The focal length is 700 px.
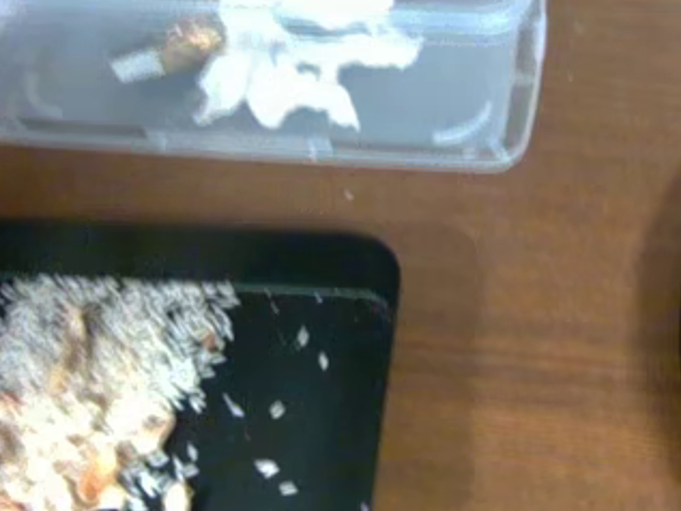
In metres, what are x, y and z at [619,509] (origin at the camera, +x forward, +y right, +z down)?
(0.270, 0.116, 0.107)

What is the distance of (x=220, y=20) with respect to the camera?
329 millimetres

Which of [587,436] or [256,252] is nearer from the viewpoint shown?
[587,436]

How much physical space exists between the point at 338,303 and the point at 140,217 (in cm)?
11.9

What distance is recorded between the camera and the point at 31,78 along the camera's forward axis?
1.347ft

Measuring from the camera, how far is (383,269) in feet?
1.059

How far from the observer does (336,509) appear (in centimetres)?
29.2

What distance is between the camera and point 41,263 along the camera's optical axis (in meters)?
0.375

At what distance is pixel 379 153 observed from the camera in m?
0.382

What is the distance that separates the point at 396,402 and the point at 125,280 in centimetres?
15.0

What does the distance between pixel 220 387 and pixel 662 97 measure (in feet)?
0.937

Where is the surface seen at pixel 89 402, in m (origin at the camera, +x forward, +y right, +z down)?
(0.334, -0.110, 0.066)

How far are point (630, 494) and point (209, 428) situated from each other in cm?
18.6

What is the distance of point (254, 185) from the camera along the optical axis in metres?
0.391

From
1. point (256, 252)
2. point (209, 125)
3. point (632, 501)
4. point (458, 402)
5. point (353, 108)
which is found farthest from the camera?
point (209, 125)

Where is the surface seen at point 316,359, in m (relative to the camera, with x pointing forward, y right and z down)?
(0.330, -0.010, 0.048)

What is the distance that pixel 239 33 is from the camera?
34.5 centimetres

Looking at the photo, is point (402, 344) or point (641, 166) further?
point (641, 166)

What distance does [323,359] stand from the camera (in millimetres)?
328

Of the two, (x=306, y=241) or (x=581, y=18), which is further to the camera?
(x=581, y=18)

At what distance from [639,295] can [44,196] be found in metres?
0.316

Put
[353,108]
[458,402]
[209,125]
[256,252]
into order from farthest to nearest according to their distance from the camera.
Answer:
1. [209,125]
2. [353,108]
3. [256,252]
4. [458,402]

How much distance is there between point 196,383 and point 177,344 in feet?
0.074
